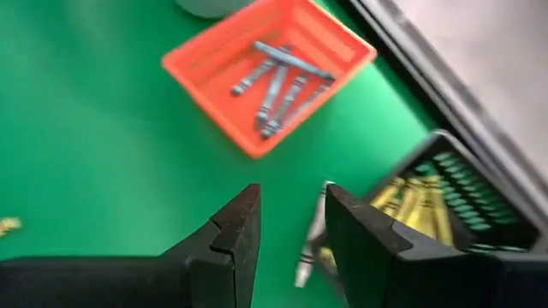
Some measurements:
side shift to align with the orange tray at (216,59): 6.4 cm to the left
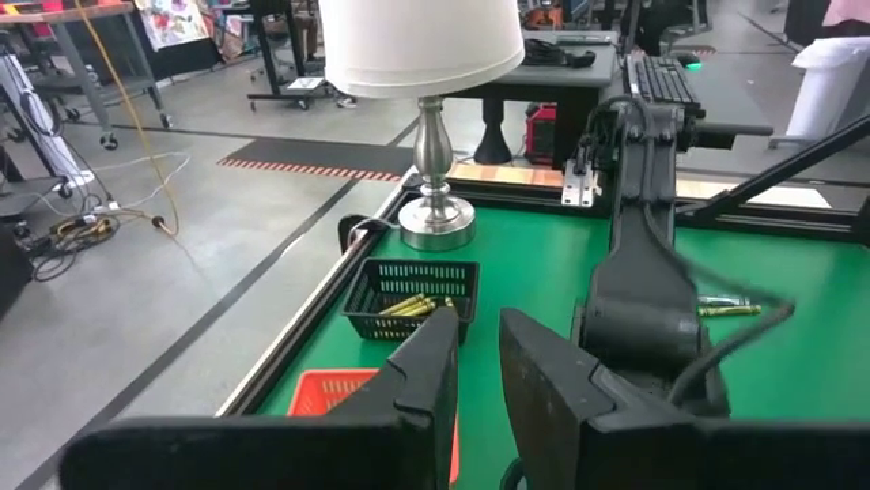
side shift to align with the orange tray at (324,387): 12.4 cm to the left
